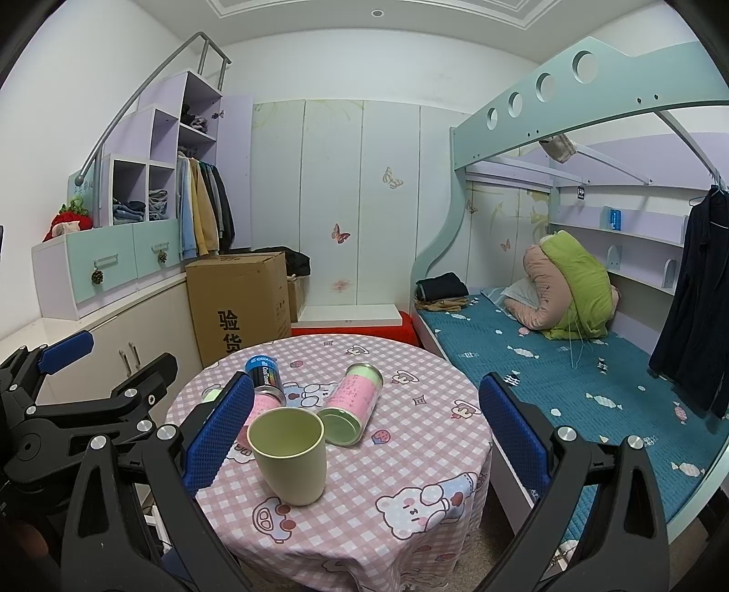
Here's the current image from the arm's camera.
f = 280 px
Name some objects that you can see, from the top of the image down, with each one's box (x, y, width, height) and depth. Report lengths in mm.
- pink pillow: [503, 245, 69, 85]; 1250 mm
- black bag: [250, 246, 61, 30]; 1644 mm
- cardboard box: [185, 253, 106, 114]; 1173 mm
- folded black clothing: [416, 272, 52, 30]; 1700 mm
- cardboard box: [287, 276, 21, 47]; 1657 mm
- blue black can: [245, 355, 40, 49]; 426 mm
- pink green can: [318, 363, 66, 83]; 336 mm
- light green cup: [247, 407, 80, 99]; 283 mm

